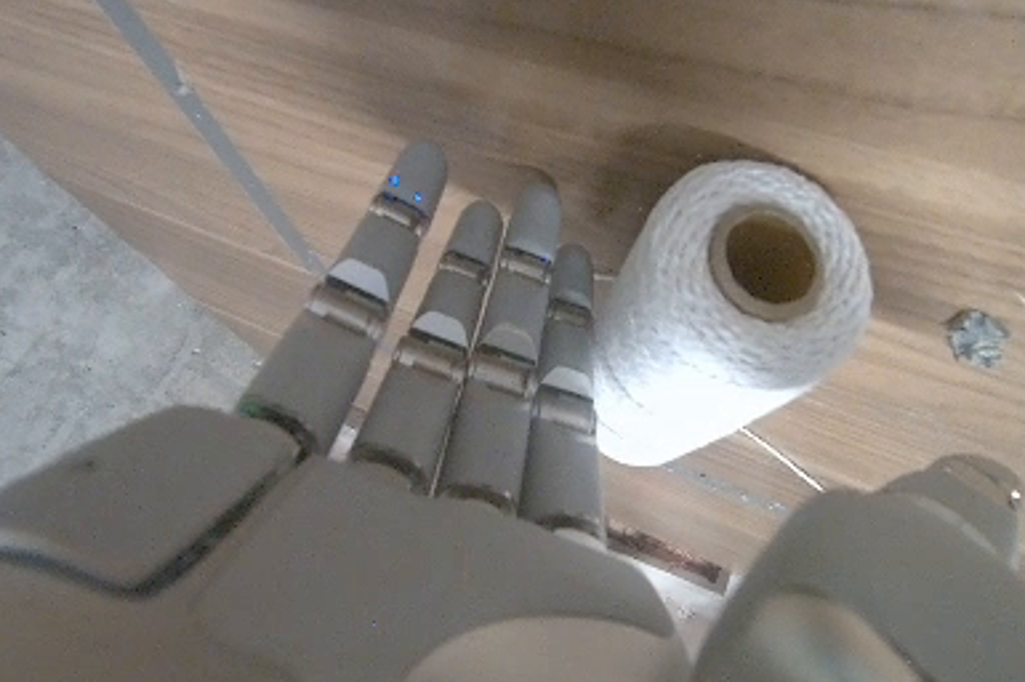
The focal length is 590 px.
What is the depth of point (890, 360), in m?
0.175
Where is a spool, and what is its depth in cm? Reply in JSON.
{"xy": [733, 307], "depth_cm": 11.6}
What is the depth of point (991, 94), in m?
0.100
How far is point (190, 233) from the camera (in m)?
0.367
